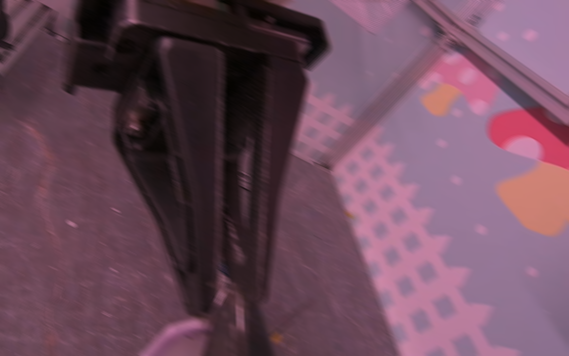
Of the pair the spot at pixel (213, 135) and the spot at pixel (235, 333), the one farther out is the spot at pixel (213, 135).
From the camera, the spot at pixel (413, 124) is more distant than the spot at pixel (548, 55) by 18 cm.
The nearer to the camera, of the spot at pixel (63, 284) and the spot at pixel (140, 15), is the spot at pixel (140, 15).
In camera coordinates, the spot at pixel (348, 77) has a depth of 85 cm.
